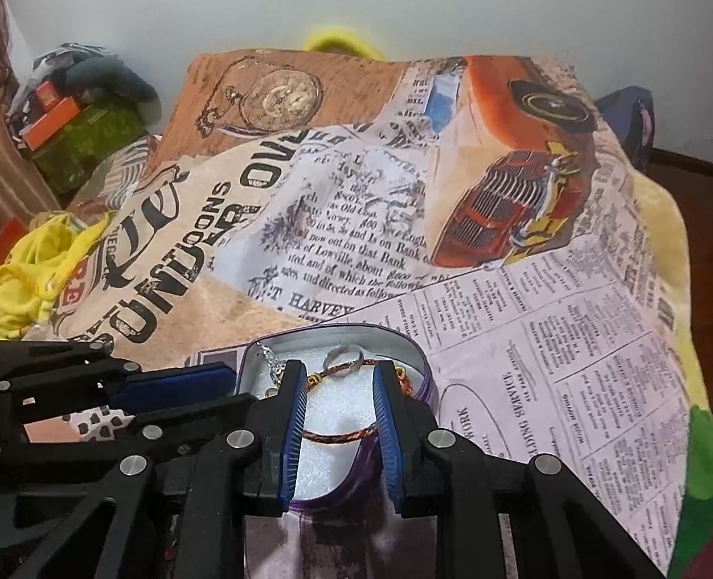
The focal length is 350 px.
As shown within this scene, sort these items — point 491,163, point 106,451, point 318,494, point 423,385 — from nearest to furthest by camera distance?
point 106,451 → point 318,494 → point 423,385 → point 491,163

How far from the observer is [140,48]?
1081 millimetres

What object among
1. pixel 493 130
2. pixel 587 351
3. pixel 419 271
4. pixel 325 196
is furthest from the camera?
pixel 493 130

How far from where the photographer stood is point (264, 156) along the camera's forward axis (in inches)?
12.19

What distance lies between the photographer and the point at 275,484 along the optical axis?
6.7cm

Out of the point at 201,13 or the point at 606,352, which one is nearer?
the point at 606,352

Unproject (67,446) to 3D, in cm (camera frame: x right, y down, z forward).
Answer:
(-9.0, 5.0, 7.4)

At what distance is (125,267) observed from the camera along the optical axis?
0.27 meters

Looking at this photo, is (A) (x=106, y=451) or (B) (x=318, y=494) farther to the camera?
(B) (x=318, y=494)

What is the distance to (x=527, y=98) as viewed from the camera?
0.44 metres

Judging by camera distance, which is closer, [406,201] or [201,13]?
[406,201]

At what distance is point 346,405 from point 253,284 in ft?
0.41

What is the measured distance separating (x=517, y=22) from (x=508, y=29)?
47 mm

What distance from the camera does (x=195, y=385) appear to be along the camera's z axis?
137 millimetres

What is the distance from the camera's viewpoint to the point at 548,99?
43.1 cm

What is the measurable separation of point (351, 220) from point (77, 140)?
1.52m

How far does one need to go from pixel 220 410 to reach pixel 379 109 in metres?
0.48

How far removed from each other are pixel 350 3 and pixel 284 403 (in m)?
1.34

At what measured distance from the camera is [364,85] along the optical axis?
0.54 metres

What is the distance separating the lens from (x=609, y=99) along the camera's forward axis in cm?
89.9

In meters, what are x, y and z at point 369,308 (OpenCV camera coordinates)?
(0.008, 0.012, 0.225)

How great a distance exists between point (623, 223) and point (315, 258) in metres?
0.28

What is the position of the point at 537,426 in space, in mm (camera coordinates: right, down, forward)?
(94, 70, 154)
